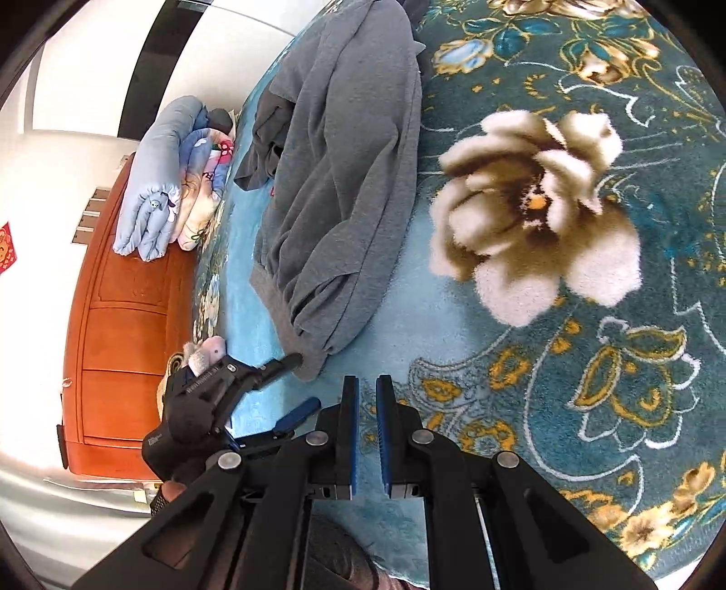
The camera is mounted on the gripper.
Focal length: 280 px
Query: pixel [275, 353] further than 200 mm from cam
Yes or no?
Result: yes
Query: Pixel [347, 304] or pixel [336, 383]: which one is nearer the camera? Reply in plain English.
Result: Checking pixel [347, 304] against pixel [336, 383], the one with less depth is pixel [347, 304].
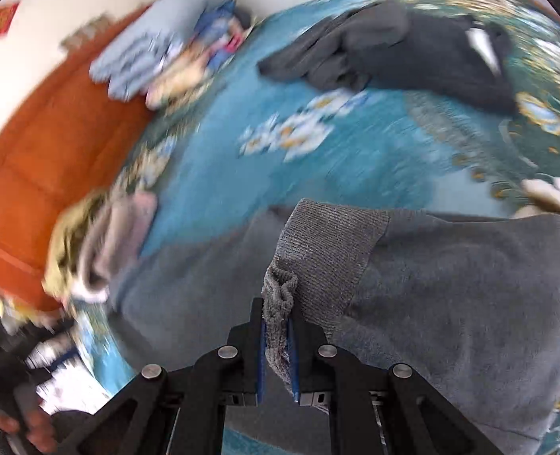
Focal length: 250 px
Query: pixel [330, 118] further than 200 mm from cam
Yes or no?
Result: yes
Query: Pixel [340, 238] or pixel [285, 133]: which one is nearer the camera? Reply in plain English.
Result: Checking pixel [340, 238] against pixel [285, 133], the one with less depth is pixel [340, 238].
